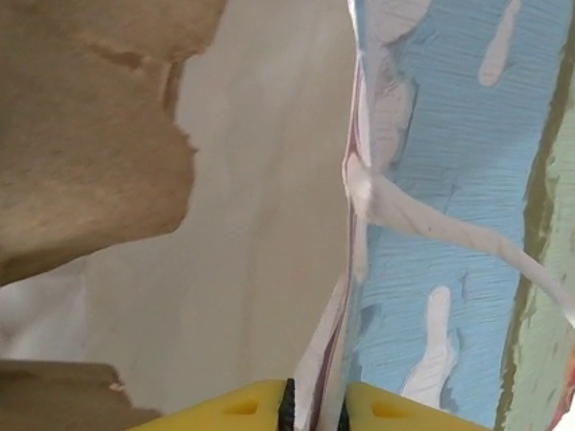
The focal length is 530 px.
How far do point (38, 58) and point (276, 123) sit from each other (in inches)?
10.21

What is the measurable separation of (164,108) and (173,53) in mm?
11

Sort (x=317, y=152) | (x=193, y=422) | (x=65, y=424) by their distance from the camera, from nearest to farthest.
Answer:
(x=193, y=422) → (x=65, y=424) → (x=317, y=152)

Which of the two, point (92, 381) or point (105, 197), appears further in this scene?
point (92, 381)

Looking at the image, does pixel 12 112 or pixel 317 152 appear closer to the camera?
pixel 12 112

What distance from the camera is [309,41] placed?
33.5 cm

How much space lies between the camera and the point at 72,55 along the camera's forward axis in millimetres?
85

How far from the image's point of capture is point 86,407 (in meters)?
0.108

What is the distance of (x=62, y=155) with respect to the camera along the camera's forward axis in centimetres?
8.4

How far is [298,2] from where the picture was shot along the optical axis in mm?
336

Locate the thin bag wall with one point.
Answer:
[485, 162]

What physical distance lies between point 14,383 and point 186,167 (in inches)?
2.03

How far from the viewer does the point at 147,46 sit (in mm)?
97

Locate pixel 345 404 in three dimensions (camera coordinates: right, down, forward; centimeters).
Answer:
(0.9, 2.9, 8.0)

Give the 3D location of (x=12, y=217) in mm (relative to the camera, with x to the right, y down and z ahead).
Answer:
(-40, 0, 79)

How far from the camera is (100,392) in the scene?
0.376ft

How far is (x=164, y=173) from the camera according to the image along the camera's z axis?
0.100 metres
